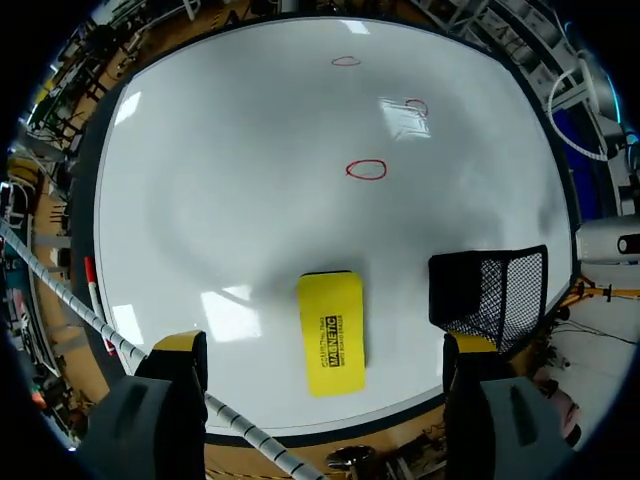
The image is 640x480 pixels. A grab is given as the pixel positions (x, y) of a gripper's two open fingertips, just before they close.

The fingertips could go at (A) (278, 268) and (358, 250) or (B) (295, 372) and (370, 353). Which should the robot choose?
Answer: B

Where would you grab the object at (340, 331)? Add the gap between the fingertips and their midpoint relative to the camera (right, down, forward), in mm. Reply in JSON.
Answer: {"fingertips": [[290, 336], [371, 328]], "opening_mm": 71, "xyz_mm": [6, 76, 172]}

